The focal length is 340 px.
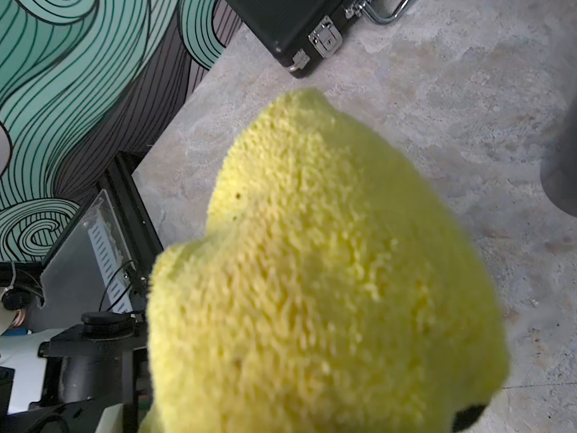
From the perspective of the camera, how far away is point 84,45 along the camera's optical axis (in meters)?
0.425

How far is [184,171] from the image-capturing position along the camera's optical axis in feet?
1.597

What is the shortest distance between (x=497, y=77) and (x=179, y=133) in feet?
1.327

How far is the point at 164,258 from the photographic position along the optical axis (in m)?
0.066

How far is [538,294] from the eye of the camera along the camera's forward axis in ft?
0.917

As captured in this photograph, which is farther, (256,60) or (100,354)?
(256,60)

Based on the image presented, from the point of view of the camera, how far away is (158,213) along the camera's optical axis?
50.4cm

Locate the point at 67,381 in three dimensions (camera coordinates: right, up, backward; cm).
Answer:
(-20.4, -14.0, -31.4)

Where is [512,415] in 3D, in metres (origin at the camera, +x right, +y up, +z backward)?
(0.168, -0.139, -0.281)

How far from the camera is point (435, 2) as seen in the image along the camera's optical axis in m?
0.338

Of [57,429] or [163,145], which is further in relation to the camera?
[163,145]

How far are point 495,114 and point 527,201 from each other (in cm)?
7.5

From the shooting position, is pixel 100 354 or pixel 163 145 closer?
pixel 100 354

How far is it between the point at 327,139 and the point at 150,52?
516mm

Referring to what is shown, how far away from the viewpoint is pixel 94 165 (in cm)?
56.5

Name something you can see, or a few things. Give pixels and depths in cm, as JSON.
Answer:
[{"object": "yellow cloth", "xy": [326, 294], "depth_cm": 5.5}]

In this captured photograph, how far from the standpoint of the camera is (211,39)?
51.8 cm

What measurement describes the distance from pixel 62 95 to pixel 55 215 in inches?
9.19
